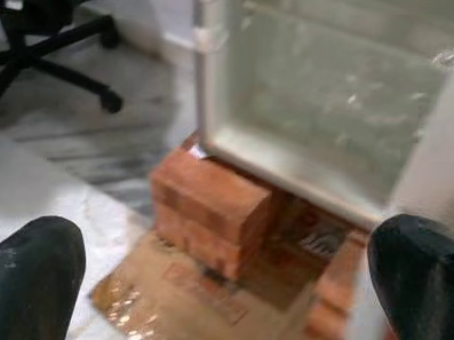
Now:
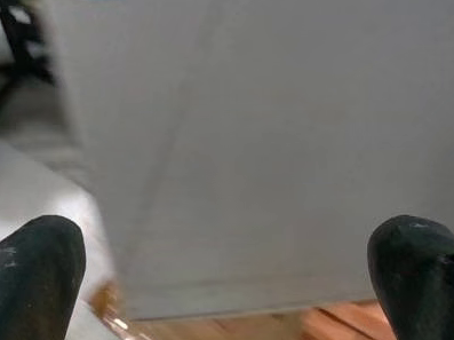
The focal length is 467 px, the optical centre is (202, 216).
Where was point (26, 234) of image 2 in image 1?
on the gripper
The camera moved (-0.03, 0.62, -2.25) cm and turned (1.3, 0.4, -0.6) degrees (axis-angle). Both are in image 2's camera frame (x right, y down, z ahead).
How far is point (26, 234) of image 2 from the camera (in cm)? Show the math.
In image 1: it moves with the camera, so can't triangulate
Depth: about 8.5 cm
